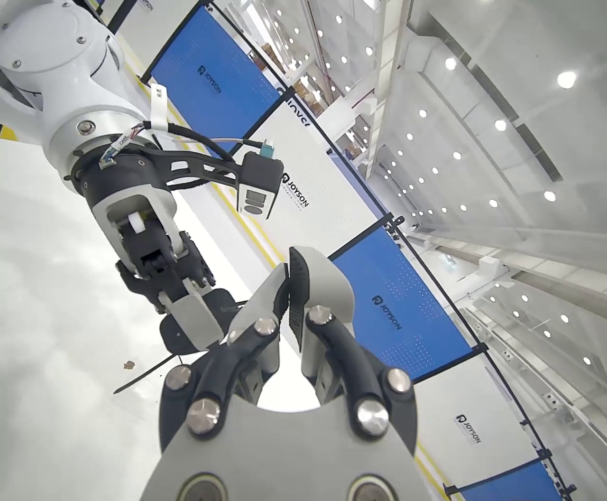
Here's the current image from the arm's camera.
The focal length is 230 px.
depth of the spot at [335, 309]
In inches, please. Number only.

3.5

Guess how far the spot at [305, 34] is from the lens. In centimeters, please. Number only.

519.5

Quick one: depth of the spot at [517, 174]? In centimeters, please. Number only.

405.2

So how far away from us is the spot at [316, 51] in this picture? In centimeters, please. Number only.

543.9

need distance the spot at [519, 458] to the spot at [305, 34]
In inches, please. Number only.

317.0

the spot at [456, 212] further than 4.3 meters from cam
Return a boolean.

true

